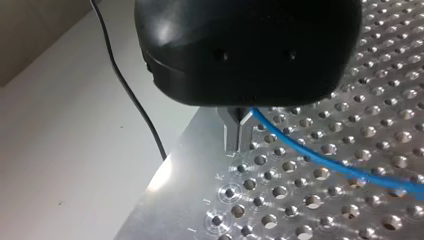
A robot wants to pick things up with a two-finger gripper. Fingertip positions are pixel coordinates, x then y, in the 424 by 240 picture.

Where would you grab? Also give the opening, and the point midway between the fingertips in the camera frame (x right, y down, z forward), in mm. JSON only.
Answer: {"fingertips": [[252, 131], [295, 132]], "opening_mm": 27, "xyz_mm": [36, 2, 191]}

